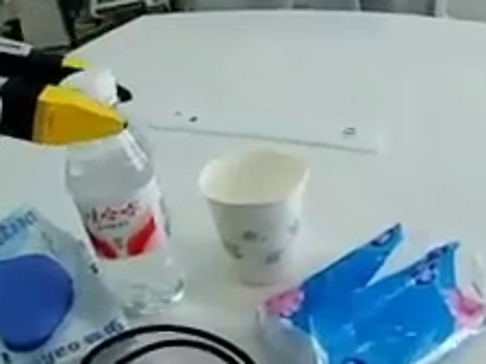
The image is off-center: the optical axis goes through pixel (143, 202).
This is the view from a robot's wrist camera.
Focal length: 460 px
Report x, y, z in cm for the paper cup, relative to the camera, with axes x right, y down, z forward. 5.3, -1.3, 32.4
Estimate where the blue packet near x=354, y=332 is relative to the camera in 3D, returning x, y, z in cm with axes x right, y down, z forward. 10.5, 7.6, 25.5
